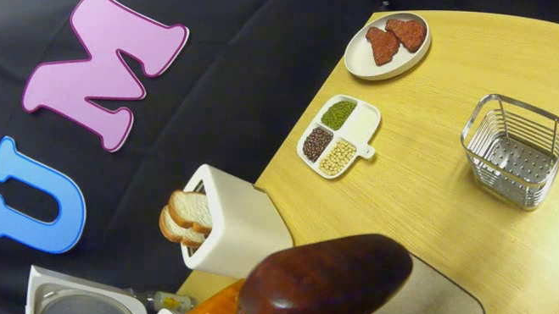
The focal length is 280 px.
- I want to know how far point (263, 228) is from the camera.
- Around 40.7 centimeters.
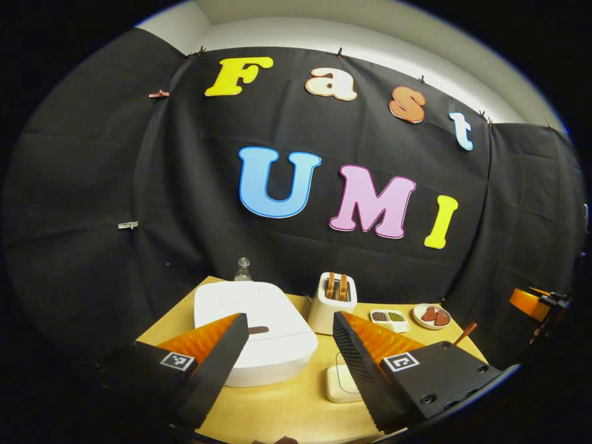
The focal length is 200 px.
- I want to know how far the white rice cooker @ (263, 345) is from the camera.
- Around 28.1 centimeters.
